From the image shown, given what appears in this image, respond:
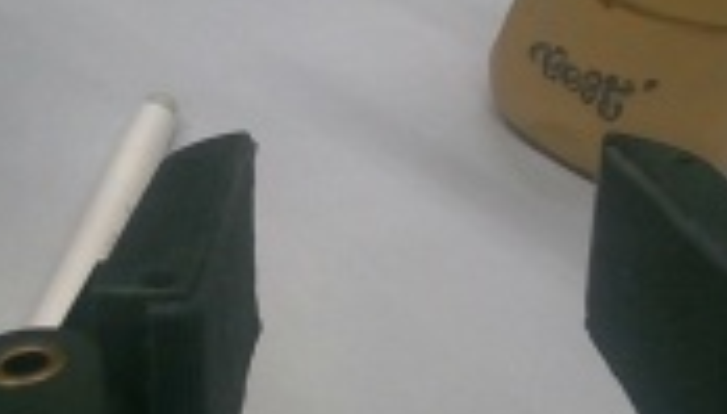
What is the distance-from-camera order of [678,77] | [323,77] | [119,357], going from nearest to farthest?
[119,357] < [678,77] < [323,77]

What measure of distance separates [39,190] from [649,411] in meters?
0.204

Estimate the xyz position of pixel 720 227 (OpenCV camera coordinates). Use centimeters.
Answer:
(3.1, 0.2, 8.0)

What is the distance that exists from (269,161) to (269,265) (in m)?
0.044

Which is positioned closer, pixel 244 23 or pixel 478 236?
pixel 478 236

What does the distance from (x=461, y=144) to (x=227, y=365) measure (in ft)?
0.668

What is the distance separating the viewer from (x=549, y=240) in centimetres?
24.8

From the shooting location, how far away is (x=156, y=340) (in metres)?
0.070

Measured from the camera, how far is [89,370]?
65mm

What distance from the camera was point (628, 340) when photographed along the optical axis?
9.2 cm

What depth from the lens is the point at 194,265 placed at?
0.245 feet

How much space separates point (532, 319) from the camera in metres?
0.226

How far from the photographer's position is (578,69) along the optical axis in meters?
0.245

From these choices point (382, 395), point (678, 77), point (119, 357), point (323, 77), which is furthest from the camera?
point (323, 77)

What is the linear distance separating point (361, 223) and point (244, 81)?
7.9 centimetres

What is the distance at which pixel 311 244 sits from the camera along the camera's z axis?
0.796ft

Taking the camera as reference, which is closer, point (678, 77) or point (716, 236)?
point (716, 236)

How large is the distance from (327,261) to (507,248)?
1.89 inches

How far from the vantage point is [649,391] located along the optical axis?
0.088m

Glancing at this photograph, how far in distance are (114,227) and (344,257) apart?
0.060 metres

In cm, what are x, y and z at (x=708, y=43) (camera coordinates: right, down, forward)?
(8.5, -4.0, 22.5)

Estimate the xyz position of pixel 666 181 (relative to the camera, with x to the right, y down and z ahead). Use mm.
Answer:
(29, -3, 88)

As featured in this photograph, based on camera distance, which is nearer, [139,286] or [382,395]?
[139,286]
